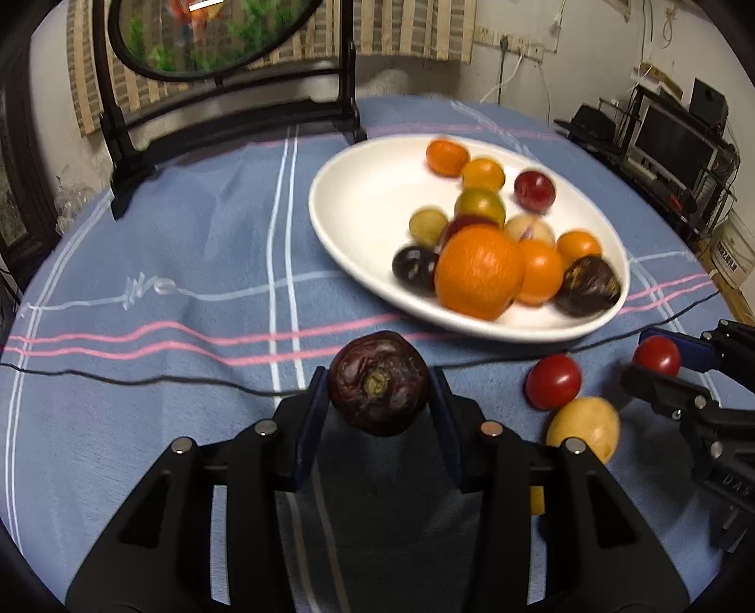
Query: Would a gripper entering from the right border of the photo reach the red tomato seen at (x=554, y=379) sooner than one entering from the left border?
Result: yes
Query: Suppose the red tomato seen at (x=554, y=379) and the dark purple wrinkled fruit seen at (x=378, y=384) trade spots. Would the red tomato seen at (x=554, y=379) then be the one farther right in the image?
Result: no
